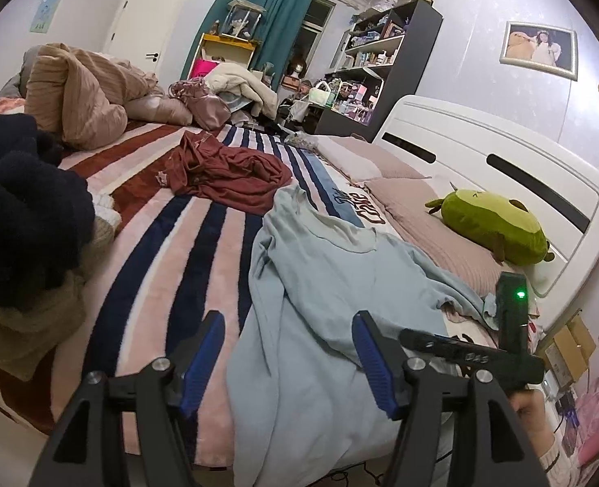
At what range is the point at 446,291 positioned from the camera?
1.375 feet

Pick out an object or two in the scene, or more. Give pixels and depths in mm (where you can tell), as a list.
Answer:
- light blue T-shirt (330, 300): 310 mm
- tan quilt (82, 96)
- striped blanket (176, 252): 289 mm
- crumpled red garment (224, 174): 466 mm
- green plush (493, 227): 518 mm
- white headboard (493, 158): 762 mm

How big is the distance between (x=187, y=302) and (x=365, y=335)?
0.20 metres

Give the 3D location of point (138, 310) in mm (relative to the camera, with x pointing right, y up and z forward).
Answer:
(-153, -63, 196)

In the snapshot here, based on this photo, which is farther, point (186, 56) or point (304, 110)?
point (186, 56)

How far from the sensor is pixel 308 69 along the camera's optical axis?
2.56 m

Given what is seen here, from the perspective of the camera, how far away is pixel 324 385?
0.688 feet

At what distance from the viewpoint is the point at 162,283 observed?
0.24 meters

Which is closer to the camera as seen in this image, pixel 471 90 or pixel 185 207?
pixel 185 207

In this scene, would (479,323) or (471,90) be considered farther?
(471,90)

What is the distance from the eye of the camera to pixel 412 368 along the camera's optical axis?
0.238 feet

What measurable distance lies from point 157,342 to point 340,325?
19.6cm

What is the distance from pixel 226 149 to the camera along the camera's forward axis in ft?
1.72

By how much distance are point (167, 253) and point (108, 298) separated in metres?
0.10

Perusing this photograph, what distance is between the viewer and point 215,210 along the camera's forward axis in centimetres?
41.9

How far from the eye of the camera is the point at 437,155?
3.476ft

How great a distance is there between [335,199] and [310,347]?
0.56 meters

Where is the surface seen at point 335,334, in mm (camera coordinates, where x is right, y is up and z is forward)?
(40, -99, 258)
